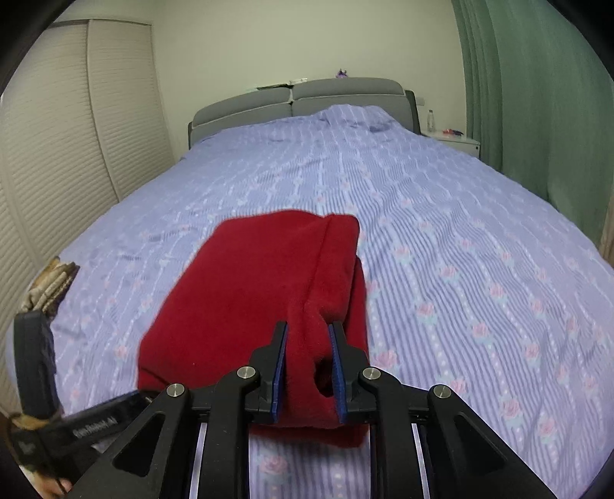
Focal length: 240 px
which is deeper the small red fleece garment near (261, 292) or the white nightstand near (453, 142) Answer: The white nightstand
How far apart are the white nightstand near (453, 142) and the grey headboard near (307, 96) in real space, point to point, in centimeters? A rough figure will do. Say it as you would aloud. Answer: One hundred twenty-one centimetres
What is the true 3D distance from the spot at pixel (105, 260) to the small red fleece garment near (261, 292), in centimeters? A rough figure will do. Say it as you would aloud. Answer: Forty-seven centimetres
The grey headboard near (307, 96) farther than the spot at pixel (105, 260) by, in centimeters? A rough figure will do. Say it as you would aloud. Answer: One hundred eight centimetres
